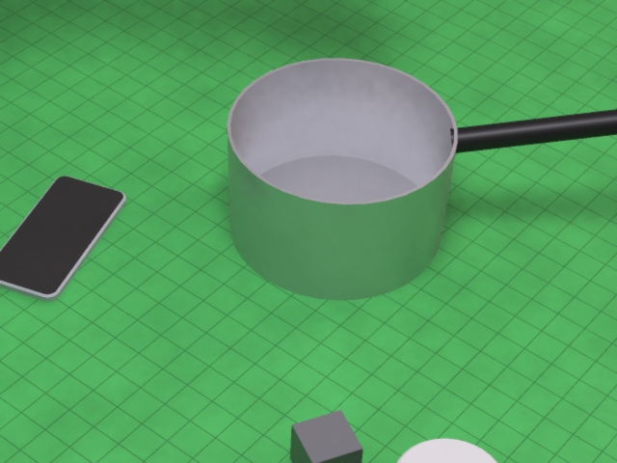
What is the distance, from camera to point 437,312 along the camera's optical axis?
4.394 ft

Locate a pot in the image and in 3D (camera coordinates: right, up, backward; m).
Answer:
[355, 157], at (0.045, 0.071, -1.480)

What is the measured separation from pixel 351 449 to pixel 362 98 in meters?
0.391

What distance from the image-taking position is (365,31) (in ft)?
5.380

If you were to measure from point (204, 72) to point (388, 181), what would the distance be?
0.806 feet

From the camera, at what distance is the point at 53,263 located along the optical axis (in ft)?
4.435

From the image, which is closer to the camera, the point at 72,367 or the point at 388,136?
the point at 72,367

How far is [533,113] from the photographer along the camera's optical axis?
5.081 ft

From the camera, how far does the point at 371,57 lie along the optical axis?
63.25 inches

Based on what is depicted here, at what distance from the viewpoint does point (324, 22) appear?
1648 mm

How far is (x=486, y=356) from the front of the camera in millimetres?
1303

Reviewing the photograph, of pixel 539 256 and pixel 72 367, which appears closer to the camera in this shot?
pixel 72 367

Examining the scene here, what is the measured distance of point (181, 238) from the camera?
4.573 feet

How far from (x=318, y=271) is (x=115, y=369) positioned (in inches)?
7.56

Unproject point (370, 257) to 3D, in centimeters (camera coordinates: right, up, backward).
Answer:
(5.3, -2.2, -131.2)

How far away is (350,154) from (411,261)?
0.175 meters

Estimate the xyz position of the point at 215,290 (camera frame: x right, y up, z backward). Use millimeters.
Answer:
(-81, -52, -1347)
